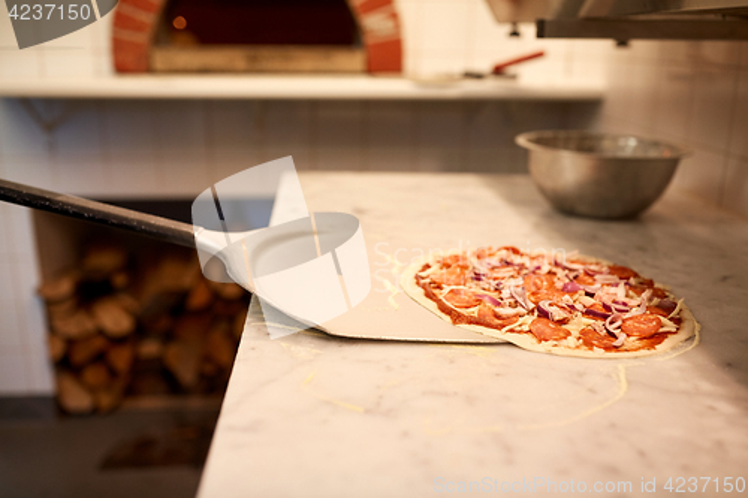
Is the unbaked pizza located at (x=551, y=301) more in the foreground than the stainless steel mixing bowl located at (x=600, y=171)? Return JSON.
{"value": true}
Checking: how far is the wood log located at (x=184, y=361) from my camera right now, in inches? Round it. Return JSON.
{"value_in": 74}
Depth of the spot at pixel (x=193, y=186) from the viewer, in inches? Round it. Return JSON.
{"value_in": 73}
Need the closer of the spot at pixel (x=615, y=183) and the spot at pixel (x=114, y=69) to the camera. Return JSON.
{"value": "spot at pixel (x=615, y=183)"}
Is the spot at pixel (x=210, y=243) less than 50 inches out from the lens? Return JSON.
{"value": true}
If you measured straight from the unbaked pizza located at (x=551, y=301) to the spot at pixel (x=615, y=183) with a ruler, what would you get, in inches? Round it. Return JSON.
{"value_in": 12}
